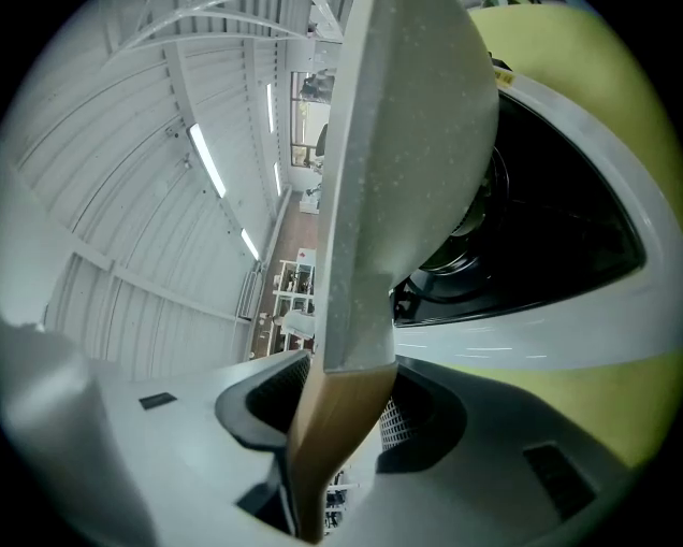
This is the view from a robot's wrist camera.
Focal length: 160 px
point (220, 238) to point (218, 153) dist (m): 1.61
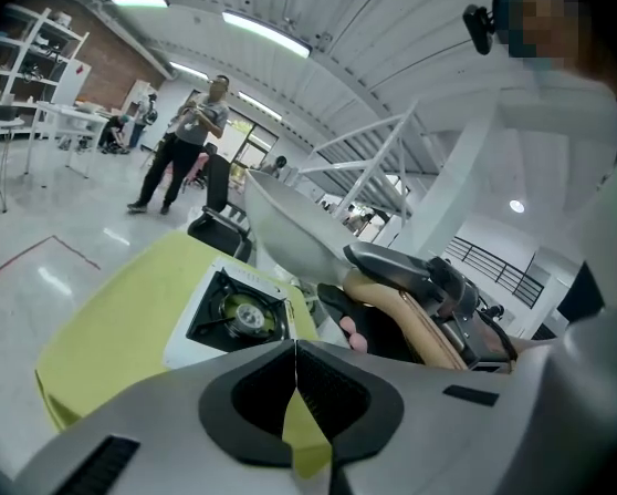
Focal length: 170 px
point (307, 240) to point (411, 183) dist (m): 7.36
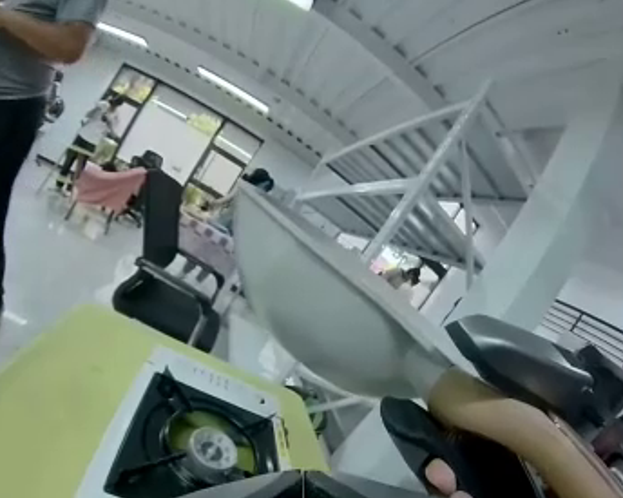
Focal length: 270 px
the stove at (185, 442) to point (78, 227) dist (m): 3.44
